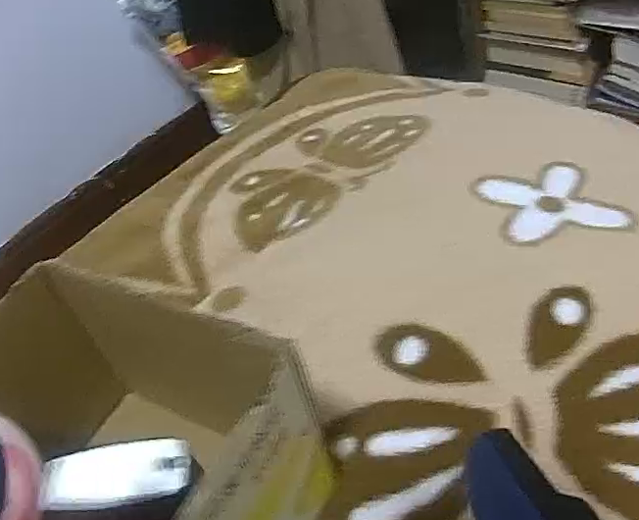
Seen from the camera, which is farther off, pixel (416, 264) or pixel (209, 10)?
pixel (209, 10)
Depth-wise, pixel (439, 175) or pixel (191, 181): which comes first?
pixel (439, 175)
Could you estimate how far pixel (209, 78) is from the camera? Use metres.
1.171 m
